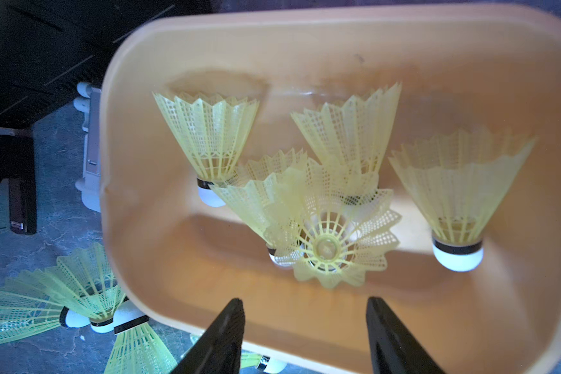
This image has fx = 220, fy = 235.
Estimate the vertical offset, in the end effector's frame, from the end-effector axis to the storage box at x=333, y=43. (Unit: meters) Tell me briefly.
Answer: Move 0.100m up.
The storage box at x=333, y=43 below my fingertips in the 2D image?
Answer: No.
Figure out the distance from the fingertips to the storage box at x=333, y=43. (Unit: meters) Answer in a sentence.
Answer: Measured from the fingertips, the storage box at x=333, y=43 is 0.121m away.
